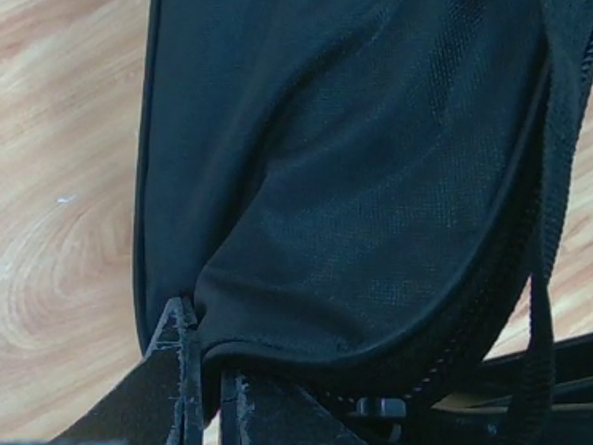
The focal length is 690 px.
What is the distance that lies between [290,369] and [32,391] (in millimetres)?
198

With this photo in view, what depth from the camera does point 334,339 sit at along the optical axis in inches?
4.10

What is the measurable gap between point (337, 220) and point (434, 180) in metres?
0.016

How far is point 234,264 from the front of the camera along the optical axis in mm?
117

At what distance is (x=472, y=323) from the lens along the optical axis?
0.343ft

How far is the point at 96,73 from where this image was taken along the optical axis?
0.866 feet

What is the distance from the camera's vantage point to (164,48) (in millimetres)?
157

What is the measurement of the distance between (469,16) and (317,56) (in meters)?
0.026

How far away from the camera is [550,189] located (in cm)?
10.4

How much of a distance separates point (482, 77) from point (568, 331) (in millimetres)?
241

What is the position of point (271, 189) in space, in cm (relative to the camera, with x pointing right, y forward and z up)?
(-0.5, 11.7, 0.5)

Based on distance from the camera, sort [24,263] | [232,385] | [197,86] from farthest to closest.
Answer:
[24,263]
[197,86]
[232,385]

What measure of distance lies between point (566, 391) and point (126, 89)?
20.6 cm

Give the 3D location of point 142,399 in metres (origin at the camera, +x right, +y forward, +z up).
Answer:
(-0.021, 0.089, -0.024)

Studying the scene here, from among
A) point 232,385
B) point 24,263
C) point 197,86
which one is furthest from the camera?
point 24,263

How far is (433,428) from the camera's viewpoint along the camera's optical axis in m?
0.105

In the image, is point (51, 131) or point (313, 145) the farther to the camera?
point (51, 131)

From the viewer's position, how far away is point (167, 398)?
8.9 cm

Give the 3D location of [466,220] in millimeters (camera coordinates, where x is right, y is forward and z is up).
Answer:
(25, 107, 0)

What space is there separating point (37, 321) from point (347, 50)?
194 millimetres

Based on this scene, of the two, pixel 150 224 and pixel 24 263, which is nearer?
pixel 150 224

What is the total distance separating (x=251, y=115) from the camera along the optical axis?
4.94 inches

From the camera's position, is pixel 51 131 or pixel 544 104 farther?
pixel 51 131
